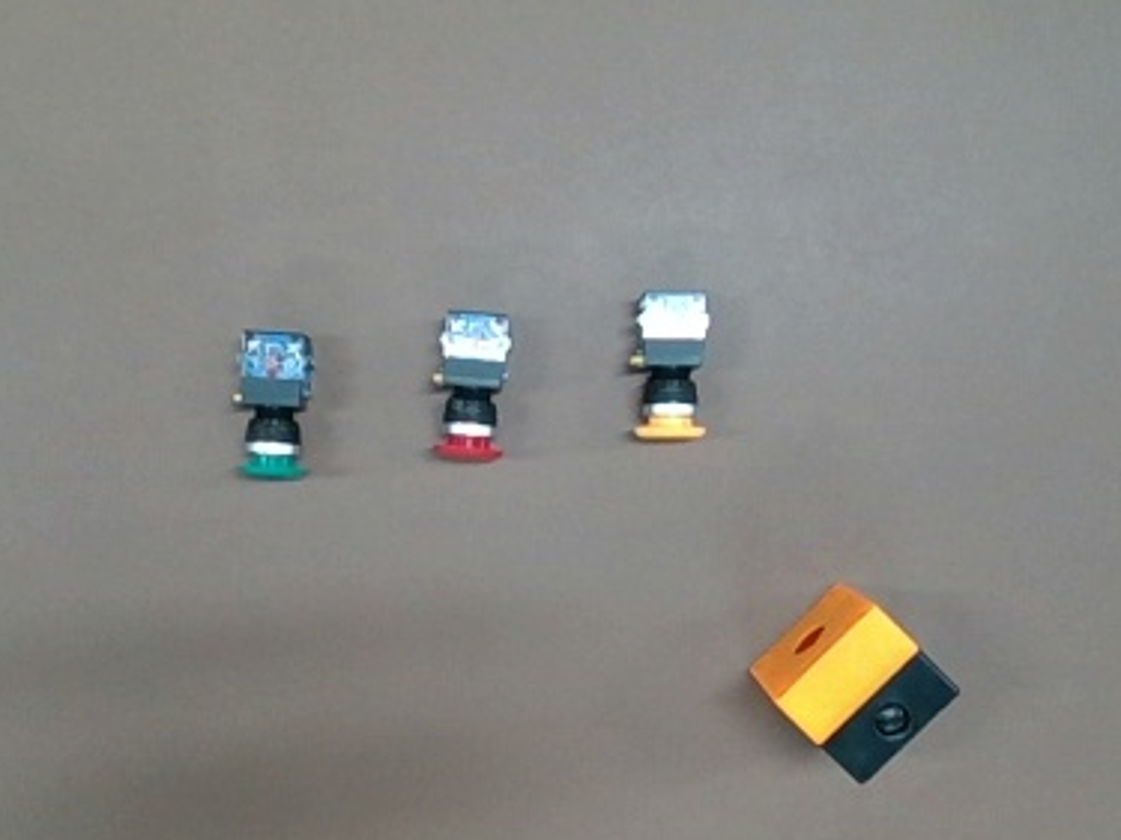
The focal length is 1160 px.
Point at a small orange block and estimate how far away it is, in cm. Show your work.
Pixel: (844, 647)
Edges: (783, 712), (883, 612)
Size in the image = sqrt((883 - 783)^2 + (712 - 612)^2) = 141 px
Actual size: about 7.1 cm
Distance from the camera = focal length * actual size / size in the image = 1160 * 7.1 / 141 = 58.4 cm
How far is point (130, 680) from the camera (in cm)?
67.1
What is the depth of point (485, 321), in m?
0.62
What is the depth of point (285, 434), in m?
0.63
